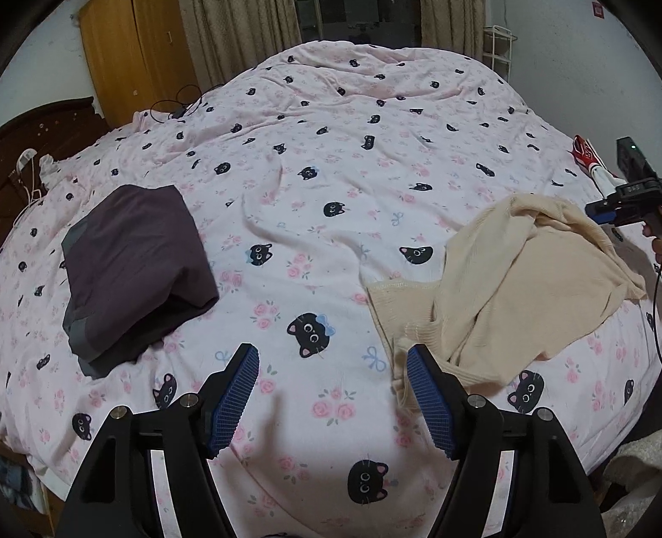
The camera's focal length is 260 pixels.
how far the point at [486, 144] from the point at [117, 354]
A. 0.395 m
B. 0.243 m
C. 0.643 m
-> C.
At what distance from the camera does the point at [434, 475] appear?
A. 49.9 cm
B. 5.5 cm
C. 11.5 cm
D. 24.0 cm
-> C.
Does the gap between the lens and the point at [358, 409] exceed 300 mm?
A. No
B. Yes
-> A.
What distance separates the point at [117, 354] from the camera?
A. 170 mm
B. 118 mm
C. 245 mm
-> A.
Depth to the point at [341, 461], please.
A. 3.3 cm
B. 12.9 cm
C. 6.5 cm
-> B.
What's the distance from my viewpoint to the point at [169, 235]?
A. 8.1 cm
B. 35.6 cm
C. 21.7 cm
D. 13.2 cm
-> C.
